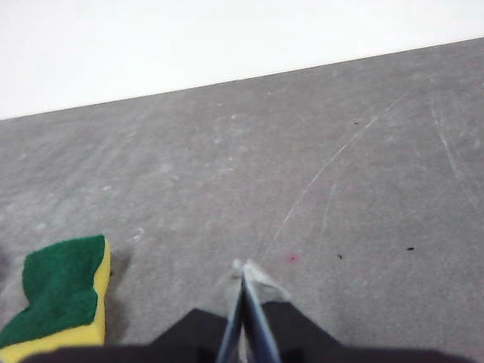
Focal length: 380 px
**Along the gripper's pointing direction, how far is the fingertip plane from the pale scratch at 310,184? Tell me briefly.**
10.1 inches from the fingertips.

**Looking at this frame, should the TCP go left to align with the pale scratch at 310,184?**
no

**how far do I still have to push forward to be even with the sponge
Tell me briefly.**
About 5.2 inches along the axis.

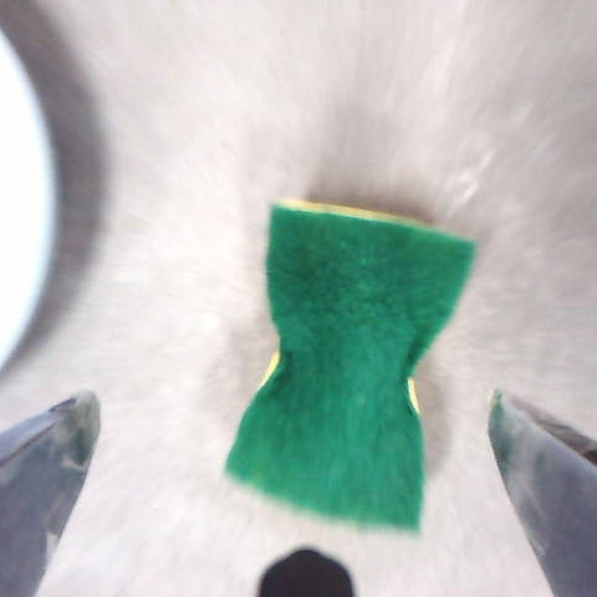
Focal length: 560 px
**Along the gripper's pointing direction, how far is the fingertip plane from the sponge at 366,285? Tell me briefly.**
1.8 inches from the fingertips.

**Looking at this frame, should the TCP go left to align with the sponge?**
no

